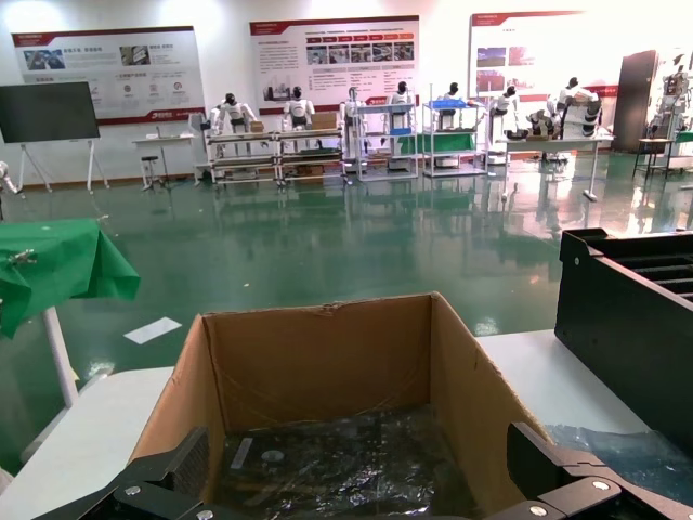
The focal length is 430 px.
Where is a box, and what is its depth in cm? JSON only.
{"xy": [258, 368], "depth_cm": 43.6}
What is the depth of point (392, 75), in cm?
659.5
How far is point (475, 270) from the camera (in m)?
3.078
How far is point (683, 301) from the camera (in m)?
0.400
